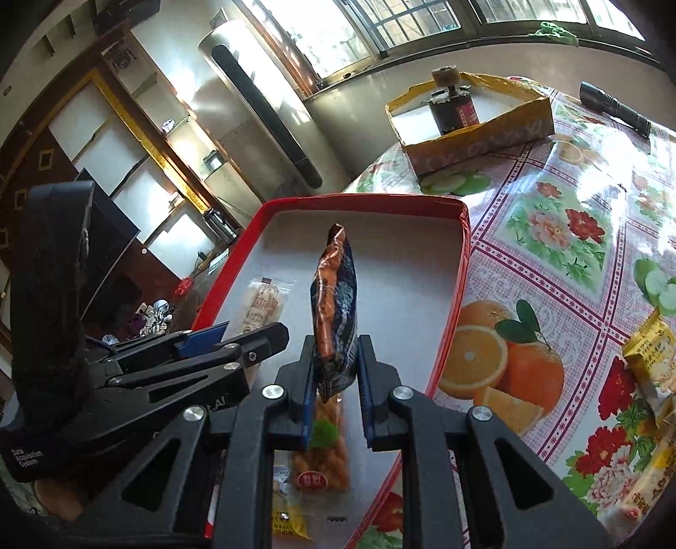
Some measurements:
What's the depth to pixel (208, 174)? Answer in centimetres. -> Roughly 165.8 centimetres.
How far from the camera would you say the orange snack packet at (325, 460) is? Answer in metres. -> Roughly 0.119 metres.
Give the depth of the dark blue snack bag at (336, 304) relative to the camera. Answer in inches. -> Roughly 3.7 inches.
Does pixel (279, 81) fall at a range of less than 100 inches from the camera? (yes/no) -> Yes.
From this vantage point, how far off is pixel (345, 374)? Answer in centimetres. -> Roughly 9.4 centimetres.
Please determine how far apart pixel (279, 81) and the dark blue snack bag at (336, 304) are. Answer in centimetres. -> Roughly 193.8 centimetres.
